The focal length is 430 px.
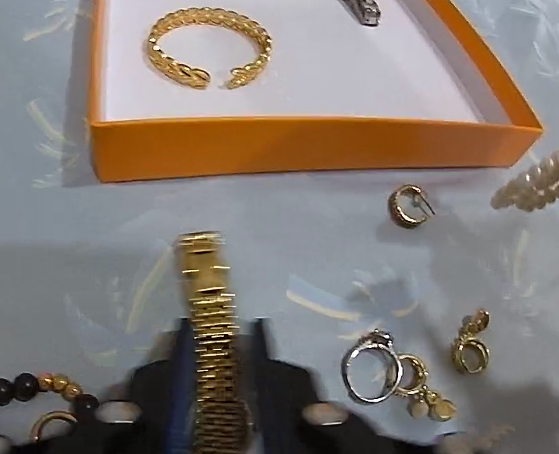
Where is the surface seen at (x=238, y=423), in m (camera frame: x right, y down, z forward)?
(-0.010, 0.056, 0.113)

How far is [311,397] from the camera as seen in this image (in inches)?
3.56

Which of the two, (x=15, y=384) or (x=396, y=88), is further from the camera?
(x=396, y=88)

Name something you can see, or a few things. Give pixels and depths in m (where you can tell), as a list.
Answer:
- black bead bracelet (5, 405)
- gold cuff bracelet (211, 44)
- gold hoop earring (408, 205)
- gold link watch band (211, 332)
- silver ring (373, 369)
- orange box (291, 146): 0.153 m

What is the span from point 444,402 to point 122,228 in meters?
0.128

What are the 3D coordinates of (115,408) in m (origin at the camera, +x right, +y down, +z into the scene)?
(-0.032, 0.037, 0.076)

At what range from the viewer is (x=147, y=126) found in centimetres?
12.5

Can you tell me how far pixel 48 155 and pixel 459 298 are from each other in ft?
0.561

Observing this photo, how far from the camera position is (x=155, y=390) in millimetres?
88

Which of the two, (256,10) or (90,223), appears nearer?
(90,223)

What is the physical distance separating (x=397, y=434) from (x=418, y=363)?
0.026 meters

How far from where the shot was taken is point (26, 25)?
17.6cm

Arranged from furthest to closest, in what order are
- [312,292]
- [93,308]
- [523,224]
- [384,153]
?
1. [523,224]
2. [384,153]
3. [312,292]
4. [93,308]

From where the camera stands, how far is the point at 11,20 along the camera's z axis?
176 mm

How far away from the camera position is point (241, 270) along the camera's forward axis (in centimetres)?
14.3

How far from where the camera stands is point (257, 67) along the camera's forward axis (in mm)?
186

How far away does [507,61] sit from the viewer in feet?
0.914

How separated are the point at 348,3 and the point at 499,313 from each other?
0.671 feet
